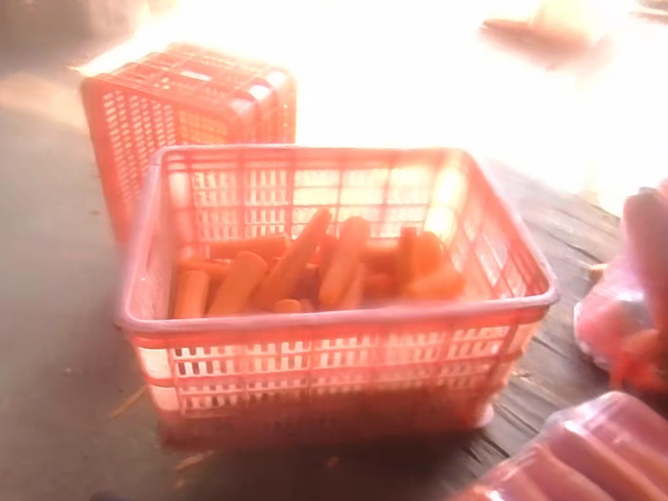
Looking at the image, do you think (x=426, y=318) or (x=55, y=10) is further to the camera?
(x=55, y=10)

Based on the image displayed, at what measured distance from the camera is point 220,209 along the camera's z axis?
2.727ft

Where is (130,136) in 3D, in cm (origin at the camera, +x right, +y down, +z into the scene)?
(-43.7, -24.6, 109.0)

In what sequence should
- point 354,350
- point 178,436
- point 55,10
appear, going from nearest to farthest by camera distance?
point 354,350, point 178,436, point 55,10

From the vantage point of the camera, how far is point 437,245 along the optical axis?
91.9cm

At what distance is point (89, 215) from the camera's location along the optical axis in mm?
1374

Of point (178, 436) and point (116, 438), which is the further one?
point (116, 438)

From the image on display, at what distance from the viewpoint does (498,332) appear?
631 mm

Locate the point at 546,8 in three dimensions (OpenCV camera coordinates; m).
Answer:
(0.995, -1.135, 2.456)

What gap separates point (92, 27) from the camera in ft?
7.602

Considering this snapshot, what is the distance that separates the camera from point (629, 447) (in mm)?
547

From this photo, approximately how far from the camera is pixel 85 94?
3.079 feet

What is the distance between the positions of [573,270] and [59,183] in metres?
1.305

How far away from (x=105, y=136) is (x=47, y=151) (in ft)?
2.344

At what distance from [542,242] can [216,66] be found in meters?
0.746

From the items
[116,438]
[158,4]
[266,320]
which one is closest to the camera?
[266,320]

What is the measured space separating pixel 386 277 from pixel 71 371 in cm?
68.1

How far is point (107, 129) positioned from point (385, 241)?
593mm

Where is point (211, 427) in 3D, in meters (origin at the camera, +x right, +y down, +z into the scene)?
(-0.169, 0.244, 0.705)

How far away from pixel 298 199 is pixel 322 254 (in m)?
0.098

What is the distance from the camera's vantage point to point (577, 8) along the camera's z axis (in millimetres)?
2369

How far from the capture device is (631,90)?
2222mm

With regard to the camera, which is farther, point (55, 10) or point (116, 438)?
point (55, 10)
